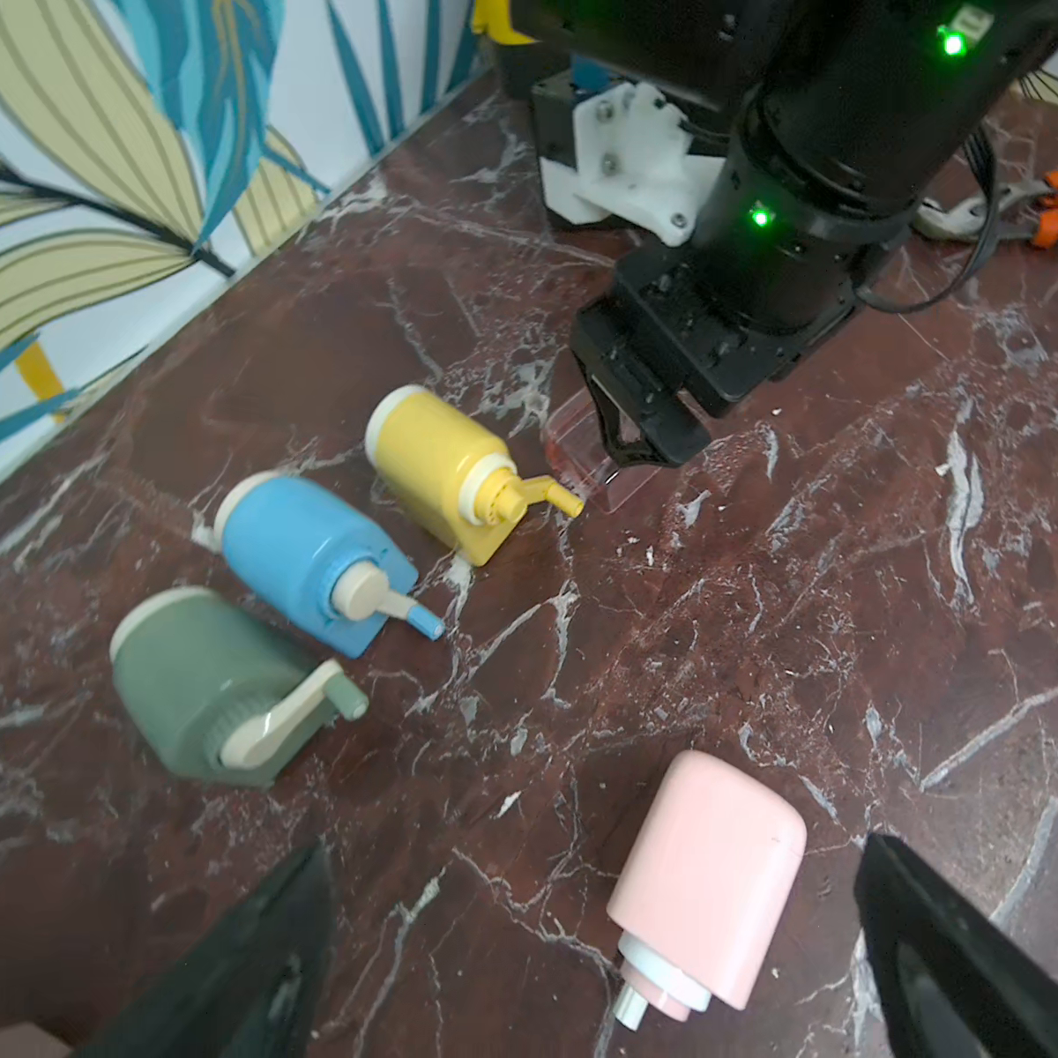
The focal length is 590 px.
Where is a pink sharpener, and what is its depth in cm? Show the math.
Location: (710, 879)
Edges: (622, 872), (774, 933)
Span in the image = √((774 − 622)² + (933 − 872)²) = 164 px
Real span ≈ 5.5 cm
Distance from the camera = focal length × real span ÷ span in the image = 590 × 5.5 ÷ 164 = 19.8 cm
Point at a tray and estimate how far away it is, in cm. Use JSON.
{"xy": [577, 447], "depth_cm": 37.9}
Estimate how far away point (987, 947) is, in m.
0.07
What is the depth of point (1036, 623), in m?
0.31
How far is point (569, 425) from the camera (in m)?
0.39
